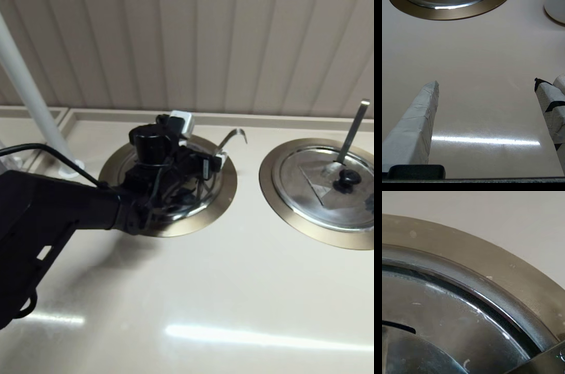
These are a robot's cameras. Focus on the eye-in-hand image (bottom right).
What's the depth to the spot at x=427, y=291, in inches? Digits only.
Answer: 6.9
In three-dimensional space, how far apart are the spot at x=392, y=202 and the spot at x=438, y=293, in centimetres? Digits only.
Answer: 9.3
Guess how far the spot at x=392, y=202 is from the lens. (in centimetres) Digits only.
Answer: 22.3
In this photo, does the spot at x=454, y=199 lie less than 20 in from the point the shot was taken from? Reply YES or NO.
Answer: YES
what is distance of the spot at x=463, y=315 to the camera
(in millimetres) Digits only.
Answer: 169
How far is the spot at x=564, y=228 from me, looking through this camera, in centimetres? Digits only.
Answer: 23.5
